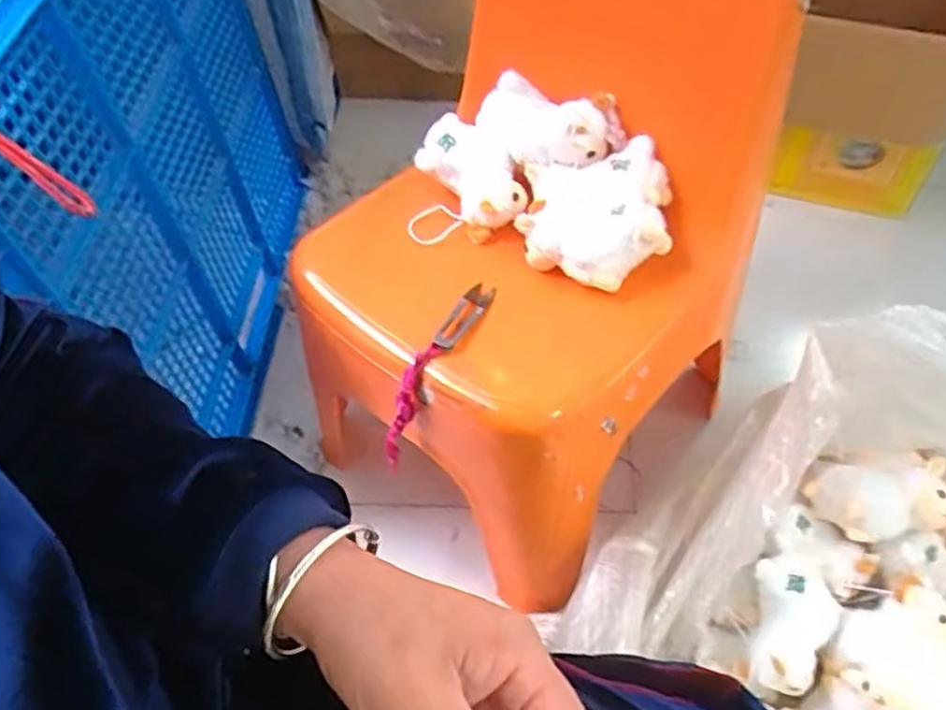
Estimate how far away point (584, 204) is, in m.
0.616
